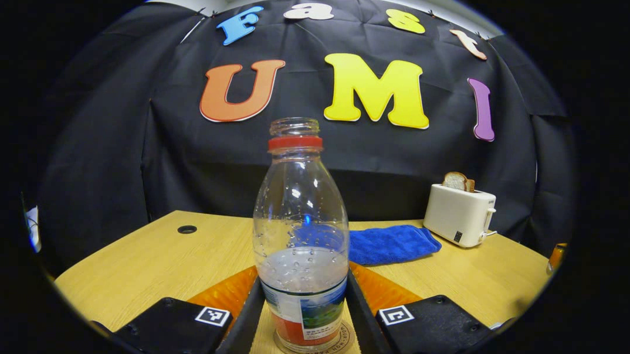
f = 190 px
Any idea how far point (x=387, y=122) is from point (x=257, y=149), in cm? Approximately 36.6 centimetres.
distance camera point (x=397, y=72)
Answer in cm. Approximately 46.3 centimetres.
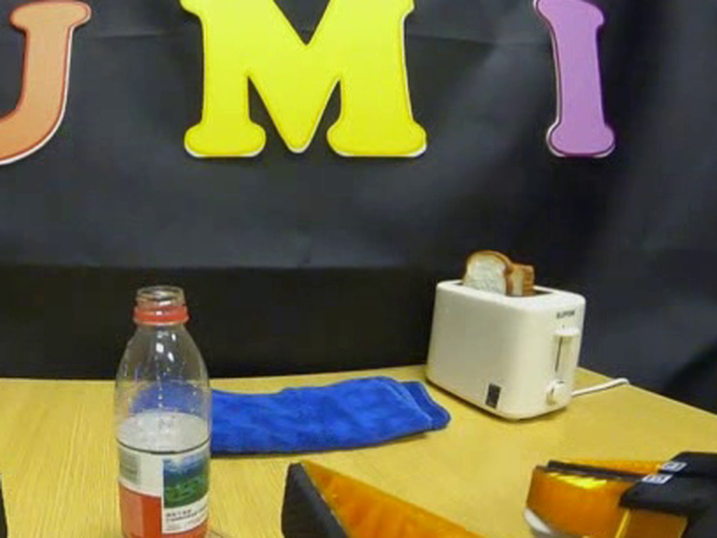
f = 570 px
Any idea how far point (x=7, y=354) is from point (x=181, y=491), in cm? Approximately 47.7 centimetres.
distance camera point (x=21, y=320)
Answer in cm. Approximately 59.7 centimetres.
